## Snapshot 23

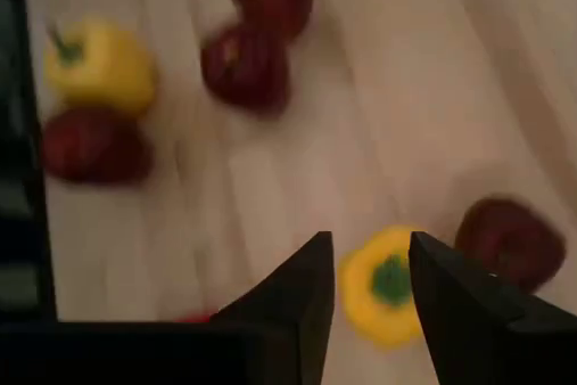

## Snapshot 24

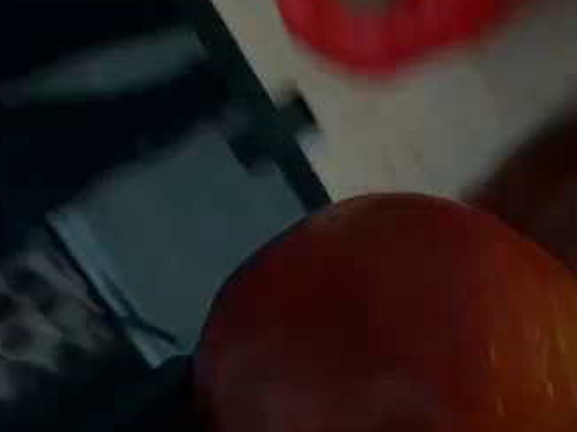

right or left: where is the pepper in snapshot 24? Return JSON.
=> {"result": "right"}
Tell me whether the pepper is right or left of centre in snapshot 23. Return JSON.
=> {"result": "left"}
